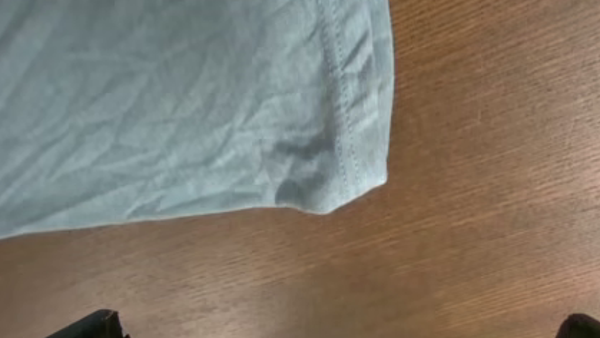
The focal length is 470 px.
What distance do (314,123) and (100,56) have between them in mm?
109

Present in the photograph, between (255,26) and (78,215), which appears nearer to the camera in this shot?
(255,26)

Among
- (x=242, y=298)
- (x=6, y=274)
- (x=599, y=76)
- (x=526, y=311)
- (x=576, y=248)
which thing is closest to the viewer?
(x=599, y=76)

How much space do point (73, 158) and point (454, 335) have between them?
0.757 feet

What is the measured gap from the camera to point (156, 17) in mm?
218

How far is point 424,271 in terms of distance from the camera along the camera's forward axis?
0.239 m

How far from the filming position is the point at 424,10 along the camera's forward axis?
188 mm

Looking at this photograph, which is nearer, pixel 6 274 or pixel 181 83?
pixel 181 83

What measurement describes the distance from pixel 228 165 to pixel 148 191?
0.052 meters

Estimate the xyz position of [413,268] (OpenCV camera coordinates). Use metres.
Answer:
(0.059, 0.052, 0.240)

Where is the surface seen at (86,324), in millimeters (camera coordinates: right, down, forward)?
(-38, 28, 87)

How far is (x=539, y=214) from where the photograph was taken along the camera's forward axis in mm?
210

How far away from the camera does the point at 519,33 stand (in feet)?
0.597

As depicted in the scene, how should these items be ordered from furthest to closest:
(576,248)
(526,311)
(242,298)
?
(242,298), (526,311), (576,248)

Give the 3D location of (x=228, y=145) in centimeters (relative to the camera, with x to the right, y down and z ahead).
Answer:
(-3.5, -1.2, 23.6)

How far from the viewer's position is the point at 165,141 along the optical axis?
244 mm

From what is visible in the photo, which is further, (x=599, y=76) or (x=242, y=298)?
(x=242, y=298)

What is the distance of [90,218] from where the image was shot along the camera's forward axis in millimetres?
278

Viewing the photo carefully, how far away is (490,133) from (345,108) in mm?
66

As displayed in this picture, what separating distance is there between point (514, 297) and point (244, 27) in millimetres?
189

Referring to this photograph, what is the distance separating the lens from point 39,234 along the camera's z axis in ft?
0.965

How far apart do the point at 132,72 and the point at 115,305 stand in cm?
15.6

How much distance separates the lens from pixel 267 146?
0.231 m
